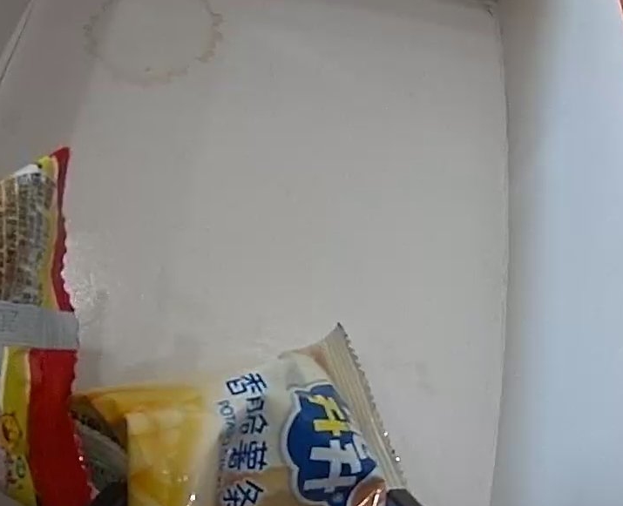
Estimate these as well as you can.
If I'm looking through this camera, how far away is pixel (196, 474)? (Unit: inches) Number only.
4.6
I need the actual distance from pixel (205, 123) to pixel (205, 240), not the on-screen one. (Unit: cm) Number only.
4.9
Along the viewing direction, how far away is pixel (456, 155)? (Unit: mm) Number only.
249
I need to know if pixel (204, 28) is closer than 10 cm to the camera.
No.
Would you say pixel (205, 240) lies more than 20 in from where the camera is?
No.
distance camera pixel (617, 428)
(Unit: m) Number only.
0.135
